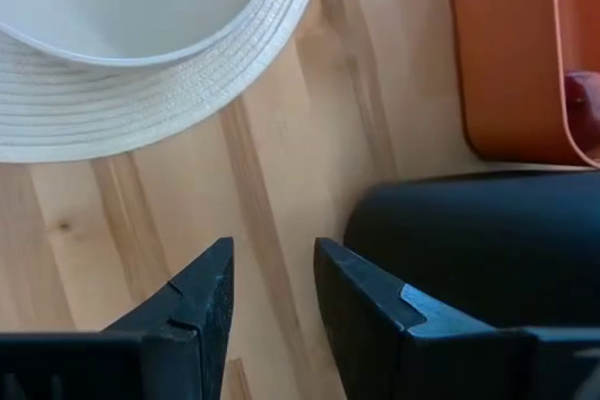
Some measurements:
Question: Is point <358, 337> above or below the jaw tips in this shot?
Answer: below

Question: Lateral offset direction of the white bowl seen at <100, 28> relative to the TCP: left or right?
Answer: left

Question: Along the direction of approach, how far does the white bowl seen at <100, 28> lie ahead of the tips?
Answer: ~5.4in

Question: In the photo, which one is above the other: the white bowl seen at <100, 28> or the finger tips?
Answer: the white bowl seen at <100, 28>

